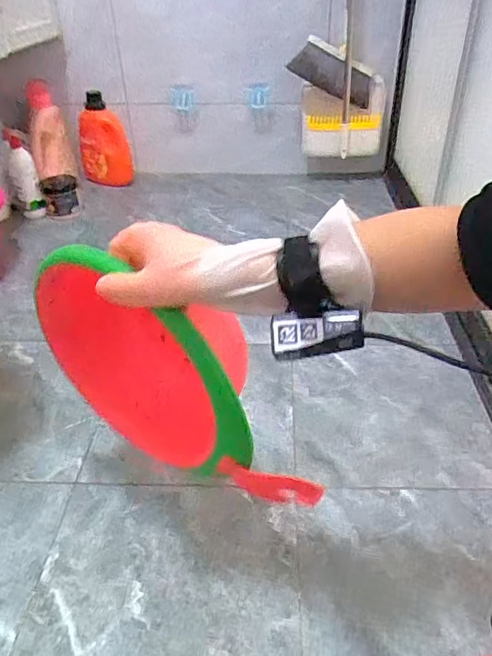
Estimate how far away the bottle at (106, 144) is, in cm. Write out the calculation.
Opposite edges: (95, 89), (111, 187)
True size: about 29.5 cm
Size in the image = sqrt((111 - 95)^2 + (187 - 89)^2) = 99 px
Focal length: about 500 px
Distance from the camera = focal length * true size / size in the image = 500 * 29.5 / 99 = 149.0 cm
